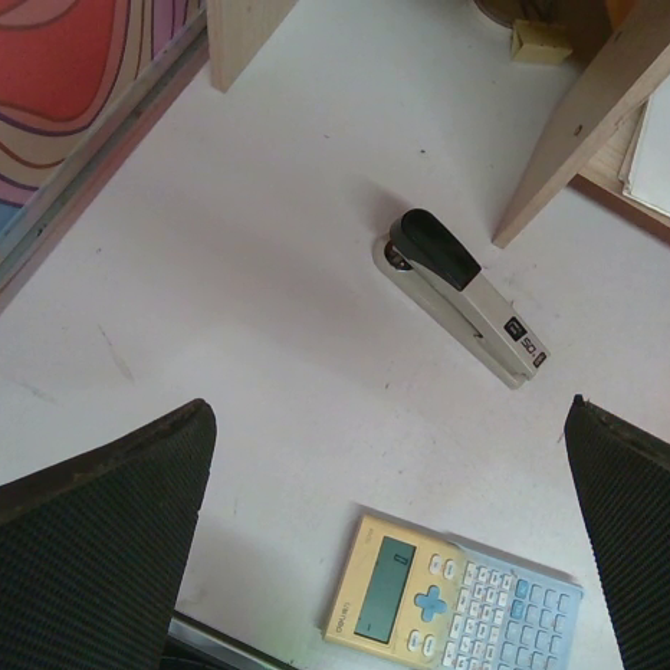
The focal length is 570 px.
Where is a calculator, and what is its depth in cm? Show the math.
Position in the image: (455, 611)
Edges: (344, 574), (570, 651)
Size in the image = √((570 - 344)² + (651 - 574)²) = 239 px
Actual size ≈ 15.7 cm
Depth = focal length · actual size / size in the image = 570 · 15.7 / 239 = 37.4 cm
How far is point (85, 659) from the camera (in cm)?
8.8
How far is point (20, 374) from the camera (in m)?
0.348
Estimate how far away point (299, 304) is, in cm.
40.4
